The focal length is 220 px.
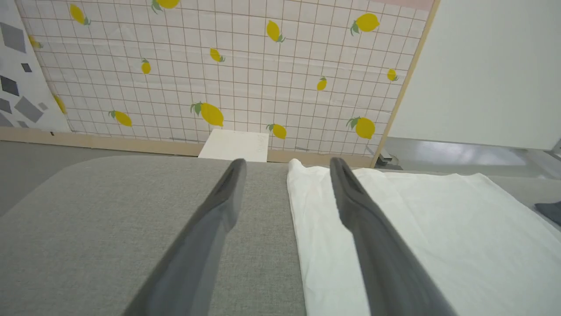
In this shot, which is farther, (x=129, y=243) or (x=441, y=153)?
(x=441, y=153)

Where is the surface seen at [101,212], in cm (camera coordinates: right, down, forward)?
(-20.7, 7.2, 24.3)

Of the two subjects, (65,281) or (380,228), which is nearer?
(380,228)

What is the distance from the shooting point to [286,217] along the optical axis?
256 mm

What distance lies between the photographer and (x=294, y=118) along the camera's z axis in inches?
32.50

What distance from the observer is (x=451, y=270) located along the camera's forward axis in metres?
0.210

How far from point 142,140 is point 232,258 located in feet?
2.801

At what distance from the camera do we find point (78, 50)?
0.673 metres

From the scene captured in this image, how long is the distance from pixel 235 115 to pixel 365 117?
1.629 feet

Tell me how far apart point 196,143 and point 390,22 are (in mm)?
811

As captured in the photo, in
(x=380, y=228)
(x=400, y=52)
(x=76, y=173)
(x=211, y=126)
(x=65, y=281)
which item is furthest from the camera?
(x=211, y=126)

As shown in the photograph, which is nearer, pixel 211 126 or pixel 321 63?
pixel 321 63

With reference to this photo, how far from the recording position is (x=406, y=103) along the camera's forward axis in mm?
980

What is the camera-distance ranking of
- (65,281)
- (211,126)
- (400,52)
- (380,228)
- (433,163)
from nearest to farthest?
(380,228) → (65,281) → (400,52) → (211,126) → (433,163)

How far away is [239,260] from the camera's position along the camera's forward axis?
207 mm

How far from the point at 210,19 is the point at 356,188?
71.7cm

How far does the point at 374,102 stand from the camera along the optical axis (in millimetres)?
790

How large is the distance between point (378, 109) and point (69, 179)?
0.864m

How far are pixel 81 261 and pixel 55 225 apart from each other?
0.069 m

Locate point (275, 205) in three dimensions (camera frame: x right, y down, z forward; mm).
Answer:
(-5, 70, 272)

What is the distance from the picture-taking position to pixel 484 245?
0.239m

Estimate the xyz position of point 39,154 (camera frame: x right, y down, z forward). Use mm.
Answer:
(-989, 20, 841)

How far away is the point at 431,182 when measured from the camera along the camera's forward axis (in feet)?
1.117
